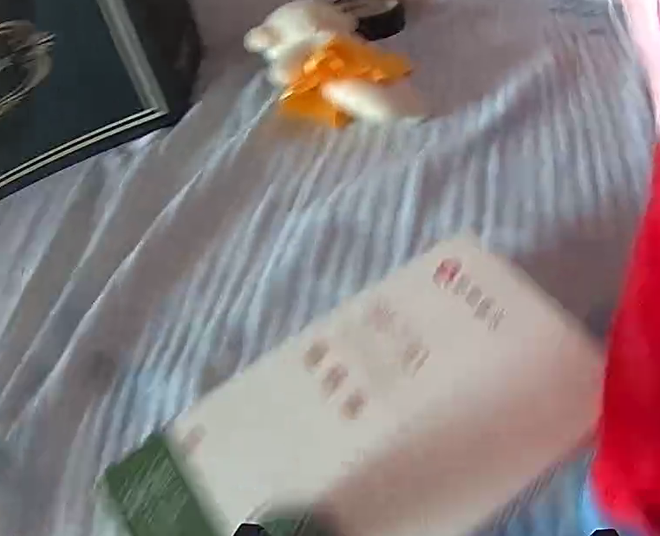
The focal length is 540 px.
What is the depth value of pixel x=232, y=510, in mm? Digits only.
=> 118
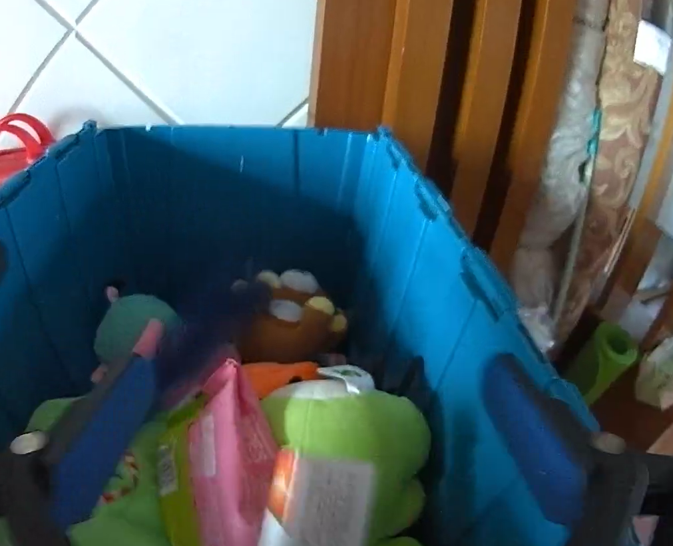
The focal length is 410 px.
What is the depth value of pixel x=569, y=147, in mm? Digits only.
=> 699
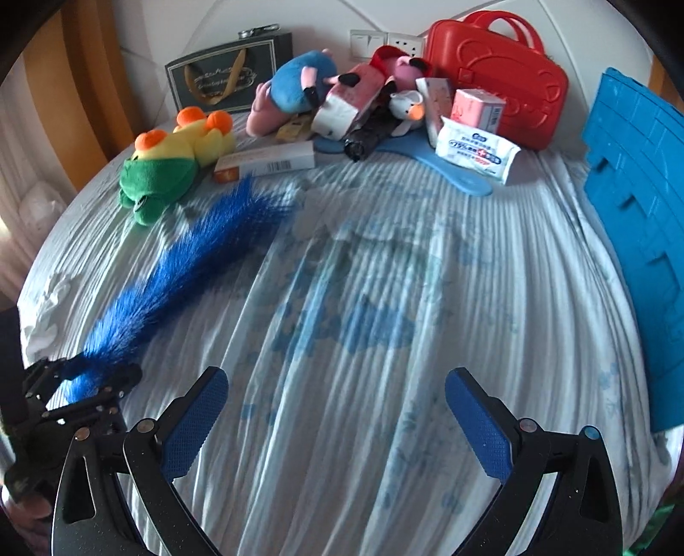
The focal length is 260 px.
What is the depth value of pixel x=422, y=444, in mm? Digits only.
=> 147
